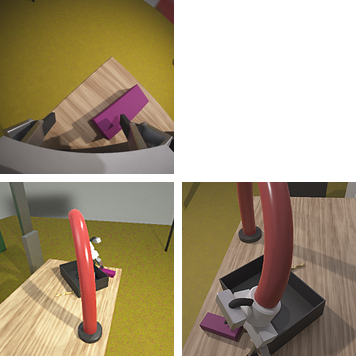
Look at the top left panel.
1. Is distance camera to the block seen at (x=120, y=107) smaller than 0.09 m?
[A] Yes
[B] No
B
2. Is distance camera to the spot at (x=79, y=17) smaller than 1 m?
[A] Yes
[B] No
B
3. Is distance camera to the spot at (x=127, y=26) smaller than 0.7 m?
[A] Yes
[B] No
B
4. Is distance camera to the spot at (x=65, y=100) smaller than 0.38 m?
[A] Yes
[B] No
A
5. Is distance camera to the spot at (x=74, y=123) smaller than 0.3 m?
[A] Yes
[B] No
A
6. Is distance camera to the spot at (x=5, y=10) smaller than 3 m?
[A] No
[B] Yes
B
